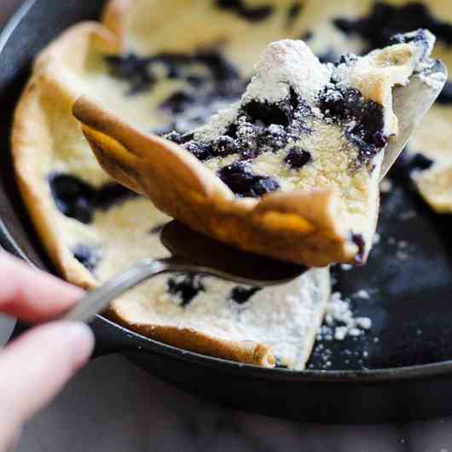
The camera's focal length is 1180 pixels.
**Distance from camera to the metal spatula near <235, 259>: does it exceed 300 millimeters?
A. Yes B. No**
A

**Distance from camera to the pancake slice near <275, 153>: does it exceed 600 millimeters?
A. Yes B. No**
B

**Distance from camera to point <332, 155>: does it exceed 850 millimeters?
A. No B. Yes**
A

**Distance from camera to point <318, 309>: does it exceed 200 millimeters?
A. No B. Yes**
B

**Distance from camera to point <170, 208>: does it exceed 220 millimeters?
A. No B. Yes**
B

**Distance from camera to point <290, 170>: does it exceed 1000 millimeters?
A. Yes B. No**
B

